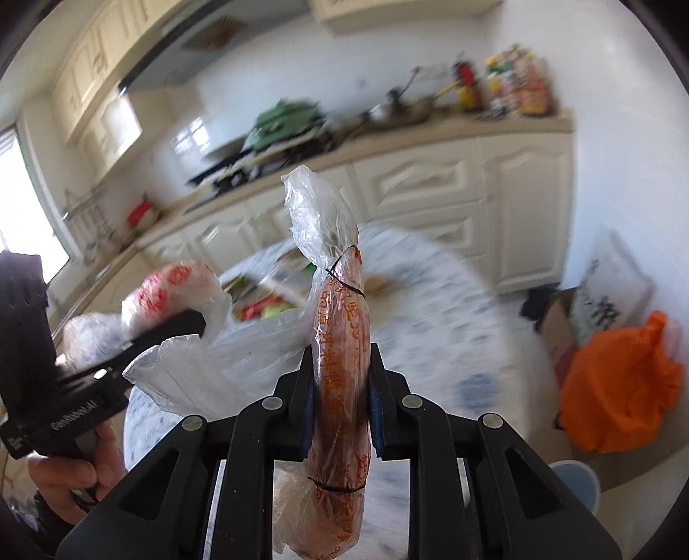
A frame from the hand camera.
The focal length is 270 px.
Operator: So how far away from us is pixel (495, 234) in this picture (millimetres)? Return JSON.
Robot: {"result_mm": 817}
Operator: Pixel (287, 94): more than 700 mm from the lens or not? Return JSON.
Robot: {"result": true}
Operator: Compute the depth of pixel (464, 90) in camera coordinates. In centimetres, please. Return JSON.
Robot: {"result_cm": 78.3}
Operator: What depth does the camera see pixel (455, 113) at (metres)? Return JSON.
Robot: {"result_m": 0.853}
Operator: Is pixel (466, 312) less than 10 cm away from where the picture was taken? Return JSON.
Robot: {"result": false}
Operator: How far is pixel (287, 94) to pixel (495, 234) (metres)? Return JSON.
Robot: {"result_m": 1.146}
